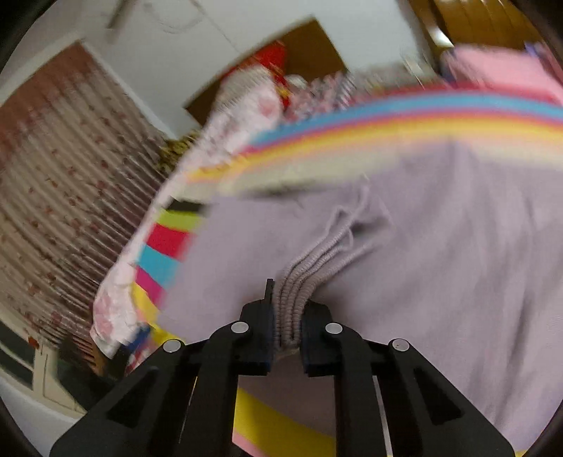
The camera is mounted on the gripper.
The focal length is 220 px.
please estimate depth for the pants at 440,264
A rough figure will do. 12 centimeters
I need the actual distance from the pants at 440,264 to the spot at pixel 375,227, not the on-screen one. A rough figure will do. 6 centimeters
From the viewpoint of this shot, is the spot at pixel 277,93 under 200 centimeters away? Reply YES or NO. YES
